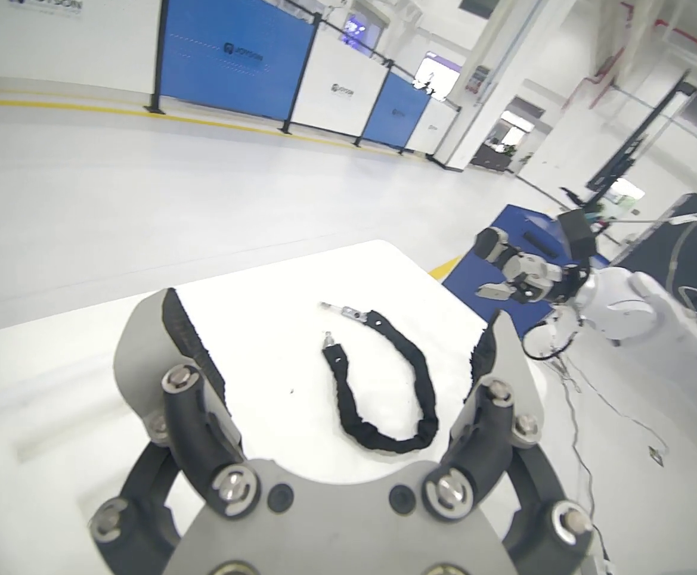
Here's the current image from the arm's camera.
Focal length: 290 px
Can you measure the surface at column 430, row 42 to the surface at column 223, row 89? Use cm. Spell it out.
four hundred sixty-nine centimetres

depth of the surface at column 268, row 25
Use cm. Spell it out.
two hundred fifty centimetres

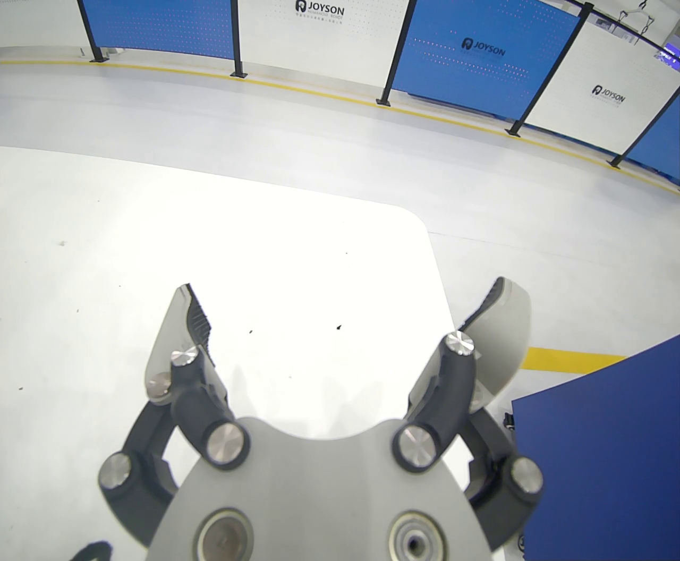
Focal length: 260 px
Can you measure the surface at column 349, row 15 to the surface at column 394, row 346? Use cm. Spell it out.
two hundred seventy-seven centimetres

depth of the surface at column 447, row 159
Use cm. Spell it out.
one hundred ninety-three centimetres

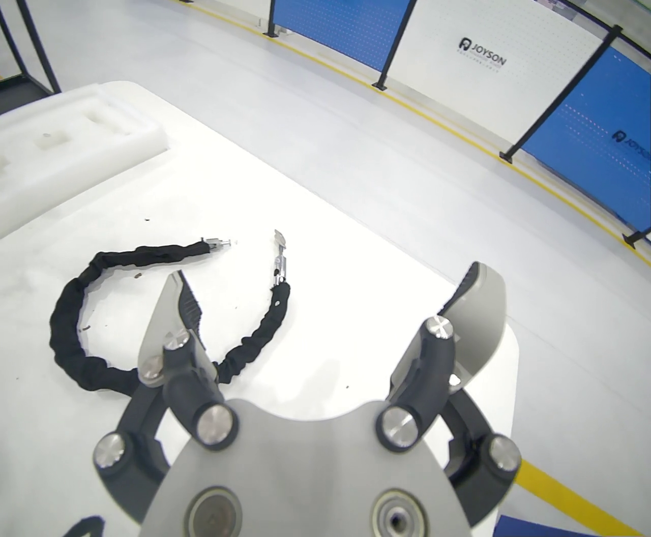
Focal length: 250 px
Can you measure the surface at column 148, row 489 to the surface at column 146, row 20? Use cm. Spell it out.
three hundred sixty-three centimetres

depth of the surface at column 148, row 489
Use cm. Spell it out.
six centimetres

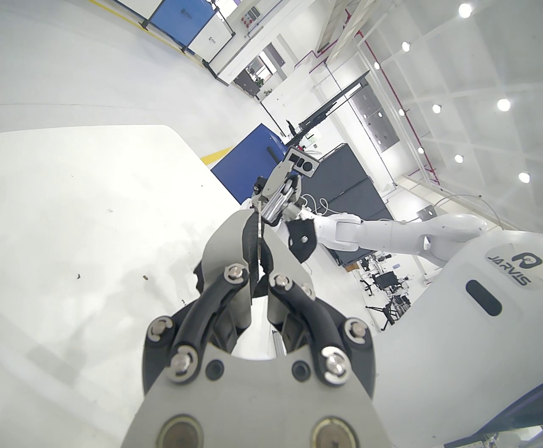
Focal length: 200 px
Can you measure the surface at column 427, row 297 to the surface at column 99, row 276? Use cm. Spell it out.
fifty-seven centimetres

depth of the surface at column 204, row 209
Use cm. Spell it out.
fifty-nine centimetres

